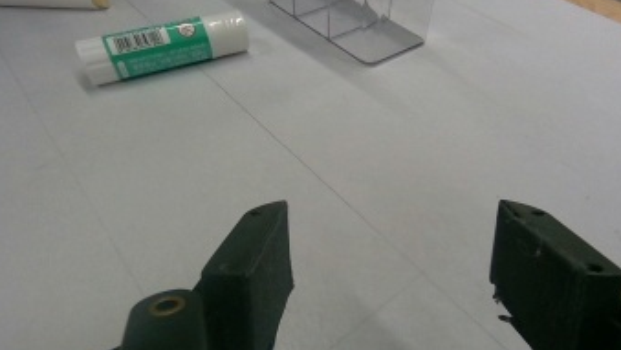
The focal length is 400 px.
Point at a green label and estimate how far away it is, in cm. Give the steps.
Pixel: (152, 48)
Endpoints: (110, 58), (207, 37)
Span in pixels = √((207 - 110)² + (58 - 37)²) = 99 px
True span ≈ 5.5 cm
Distance from the camera = focal length · true span / span in pixels = 400 · 5.5 / 99 = 22.2 cm
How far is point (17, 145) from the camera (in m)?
0.202
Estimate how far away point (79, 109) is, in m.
0.221
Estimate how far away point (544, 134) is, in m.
0.228
